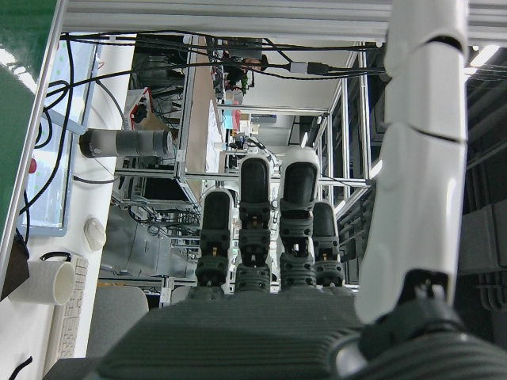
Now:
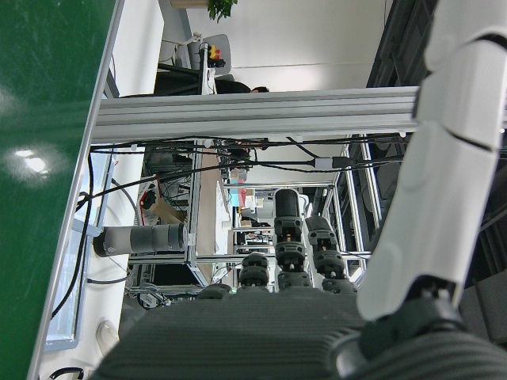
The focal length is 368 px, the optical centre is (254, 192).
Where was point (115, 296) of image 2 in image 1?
[102, 196]
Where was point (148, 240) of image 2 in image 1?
[133, 143]
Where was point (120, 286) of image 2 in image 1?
[108, 187]
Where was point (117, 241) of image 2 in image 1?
[103, 142]
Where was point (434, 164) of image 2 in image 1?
moved
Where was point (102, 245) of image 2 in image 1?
[88, 146]
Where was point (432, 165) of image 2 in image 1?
moved
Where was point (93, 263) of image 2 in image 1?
[80, 162]
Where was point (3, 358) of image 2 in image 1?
out of view
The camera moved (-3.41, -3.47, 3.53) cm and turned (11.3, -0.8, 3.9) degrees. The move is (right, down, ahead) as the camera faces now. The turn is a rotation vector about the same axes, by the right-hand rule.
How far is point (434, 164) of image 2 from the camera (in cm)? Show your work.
Match in image 1: it moved, so can't triangulate
Depth ≈ 7.7 cm
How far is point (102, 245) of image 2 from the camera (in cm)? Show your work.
Match in image 1: (88, 146)
Lens distortion: small
Without the rotation = (88, 146) rotated by (-11.3, 0.8, -3.9) degrees = (94, 230)
Shift in y = 230 - 245 = -15 px
Pixels from centre = 230 - 192 = 38 px
Depth = (focal length * move down - pixels from centre * move ahead) / shift = (368 * (-3.47) - 38 * 3.53) / (-15) = (-1276.96 - 134.14) / (-15) = -1411.1 / (-15) = 94.1 cm
